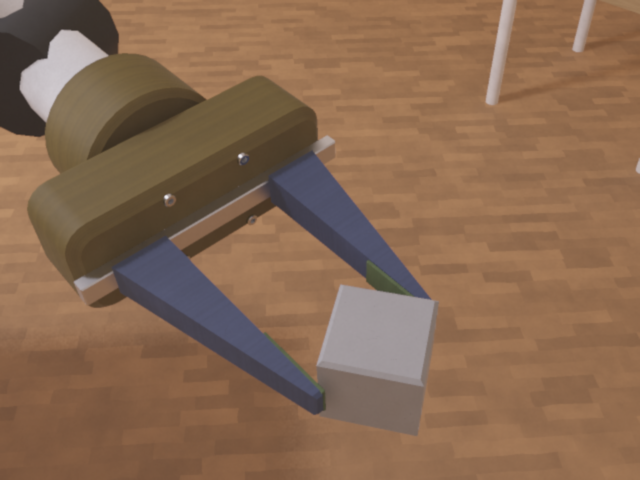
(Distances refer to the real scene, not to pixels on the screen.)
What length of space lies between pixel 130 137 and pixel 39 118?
3.53 inches

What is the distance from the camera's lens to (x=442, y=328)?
3.980 feet

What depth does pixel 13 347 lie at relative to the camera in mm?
1175

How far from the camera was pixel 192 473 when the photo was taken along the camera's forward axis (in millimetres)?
1011

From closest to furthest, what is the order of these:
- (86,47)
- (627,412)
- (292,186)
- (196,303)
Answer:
(196,303)
(292,186)
(86,47)
(627,412)

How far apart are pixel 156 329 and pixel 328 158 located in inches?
37.15

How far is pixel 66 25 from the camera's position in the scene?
35.7 centimetres

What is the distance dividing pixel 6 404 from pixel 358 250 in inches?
38.48

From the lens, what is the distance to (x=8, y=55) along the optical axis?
342mm

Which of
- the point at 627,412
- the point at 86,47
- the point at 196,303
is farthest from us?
the point at 627,412

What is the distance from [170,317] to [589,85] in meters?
1.748

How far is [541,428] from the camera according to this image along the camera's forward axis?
107.0 cm

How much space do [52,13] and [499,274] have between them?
1064 millimetres

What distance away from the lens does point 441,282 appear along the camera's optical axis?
1294mm

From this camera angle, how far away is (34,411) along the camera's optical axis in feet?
3.559

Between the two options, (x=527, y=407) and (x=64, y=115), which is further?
(x=527, y=407)

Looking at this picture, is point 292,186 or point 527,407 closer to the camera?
point 292,186

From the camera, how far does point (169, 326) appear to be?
1211 mm

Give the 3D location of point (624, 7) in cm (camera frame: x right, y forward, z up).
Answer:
(87.2, 214.3, 66.6)

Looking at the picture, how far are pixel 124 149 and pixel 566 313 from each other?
3.542 ft

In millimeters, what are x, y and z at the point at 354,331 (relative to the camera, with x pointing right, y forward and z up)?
(11, 234, -29)

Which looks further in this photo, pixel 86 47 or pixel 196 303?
pixel 86 47

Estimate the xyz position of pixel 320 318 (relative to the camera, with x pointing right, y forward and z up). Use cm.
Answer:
(0.1, 122.7, -12.9)
